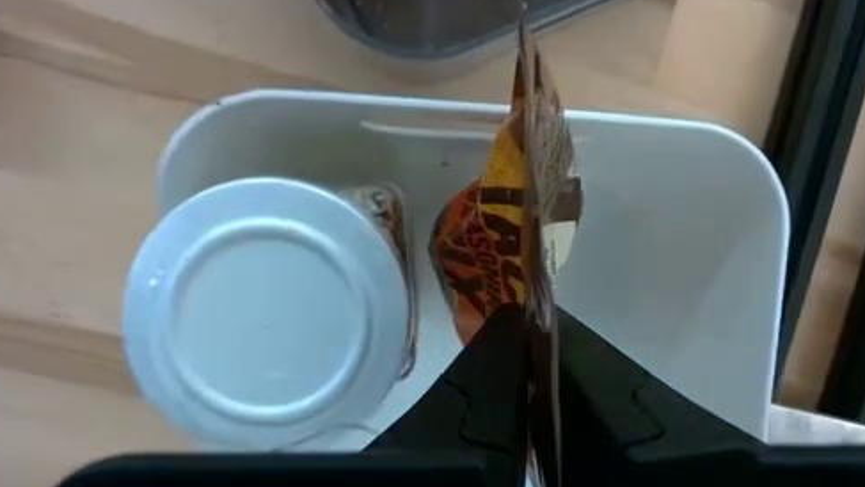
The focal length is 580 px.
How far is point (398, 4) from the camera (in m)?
0.192
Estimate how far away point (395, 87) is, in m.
0.197
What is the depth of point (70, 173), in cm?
18.7
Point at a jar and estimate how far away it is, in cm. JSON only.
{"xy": [265, 311], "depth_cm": 8.9}
